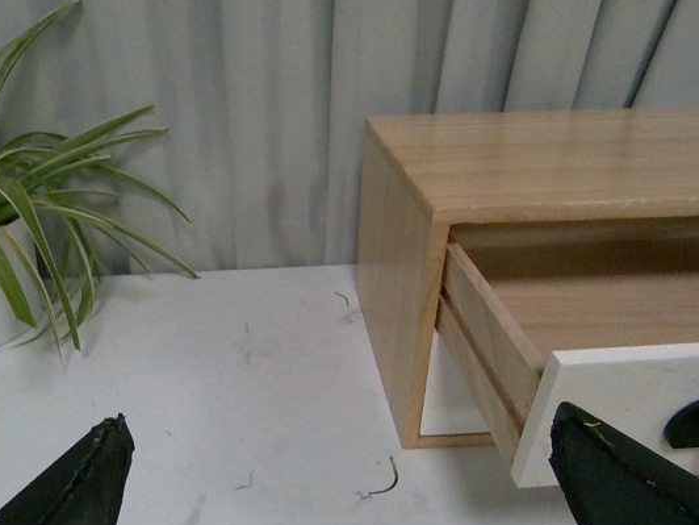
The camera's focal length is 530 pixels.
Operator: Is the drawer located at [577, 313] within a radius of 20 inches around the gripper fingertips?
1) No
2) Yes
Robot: 2) Yes
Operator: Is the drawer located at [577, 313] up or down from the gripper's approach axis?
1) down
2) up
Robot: 1) down
